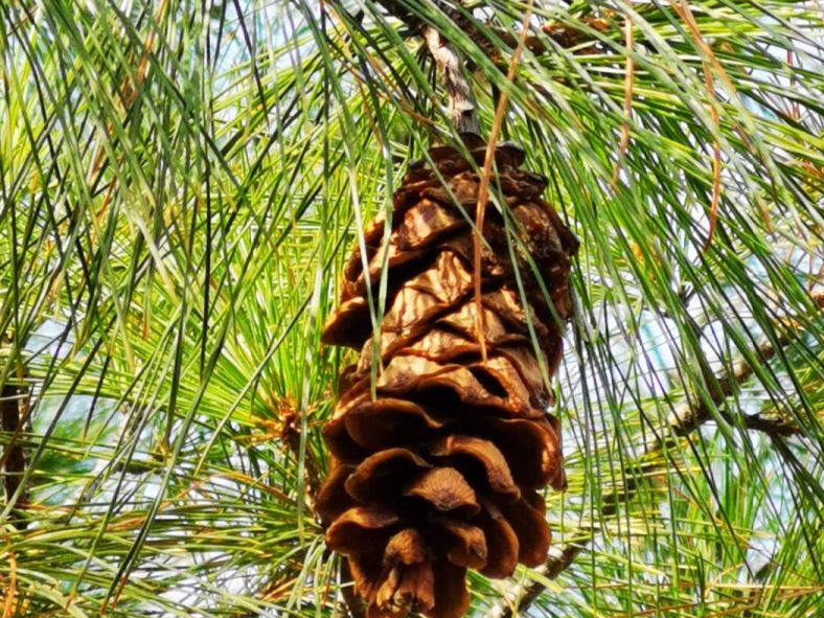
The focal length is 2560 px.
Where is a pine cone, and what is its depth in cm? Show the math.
Position in the image: (450, 387)
Edges: (418, 608), (482, 145)
Span in the image = sqrt((482 - 418)^2 + (608 - 145)^2) = 467 px
Physical span: about 14.5 cm
Distance = focal length * physical span / span in the image = 2560 * 14.5 / 467 = 79.5 cm
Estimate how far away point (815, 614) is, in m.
1.148
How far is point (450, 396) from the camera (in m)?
0.795
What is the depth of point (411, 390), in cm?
79.2
